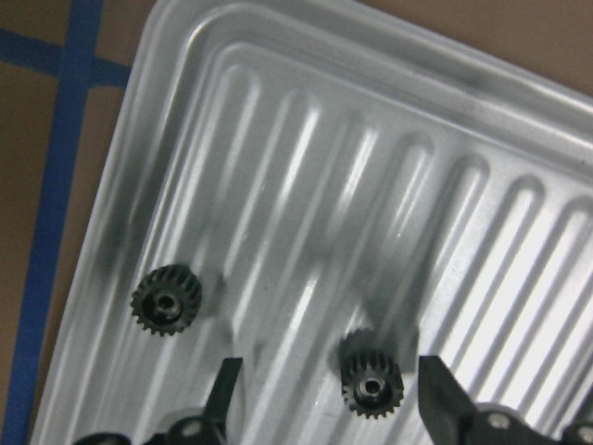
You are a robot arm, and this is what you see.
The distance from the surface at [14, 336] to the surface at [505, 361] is 0.182 meters.
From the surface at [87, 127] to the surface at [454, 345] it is 0.149 meters.
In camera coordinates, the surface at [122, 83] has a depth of 0.140 meters.
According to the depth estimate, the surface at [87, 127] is 0.143 meters from the camera.
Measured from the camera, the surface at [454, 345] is 0.156 meters away.
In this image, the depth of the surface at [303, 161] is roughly 0.143 meters.
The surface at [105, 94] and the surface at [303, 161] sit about 0.069 meters from each other.
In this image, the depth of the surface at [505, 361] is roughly 0.157 meters.
